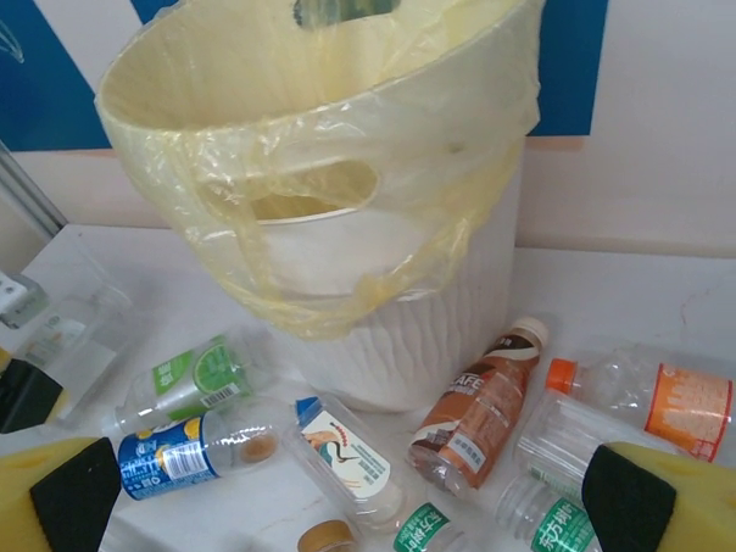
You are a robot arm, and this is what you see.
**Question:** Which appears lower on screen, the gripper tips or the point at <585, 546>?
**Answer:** the point at <585, 546>

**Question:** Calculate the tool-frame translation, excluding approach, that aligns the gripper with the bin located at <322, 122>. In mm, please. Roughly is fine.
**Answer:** 11 to the left; 47 up

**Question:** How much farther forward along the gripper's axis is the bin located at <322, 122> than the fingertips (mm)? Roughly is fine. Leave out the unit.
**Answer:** 136

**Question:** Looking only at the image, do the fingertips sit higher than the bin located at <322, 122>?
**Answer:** no

